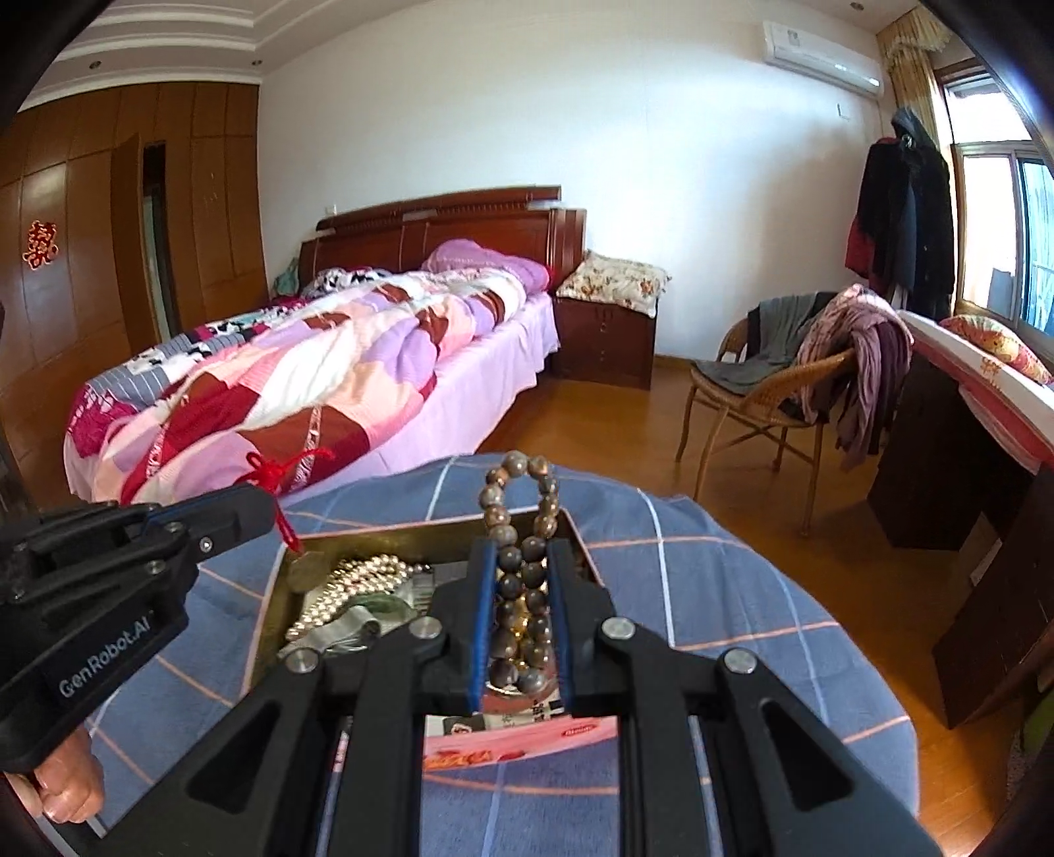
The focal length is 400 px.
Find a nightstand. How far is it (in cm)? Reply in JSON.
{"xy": [605, 343], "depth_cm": 197.7}
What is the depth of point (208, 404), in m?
0.68
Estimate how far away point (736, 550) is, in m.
0.26
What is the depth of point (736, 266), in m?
1.87
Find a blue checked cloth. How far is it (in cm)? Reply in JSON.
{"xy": [675, 572], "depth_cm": 25.5}
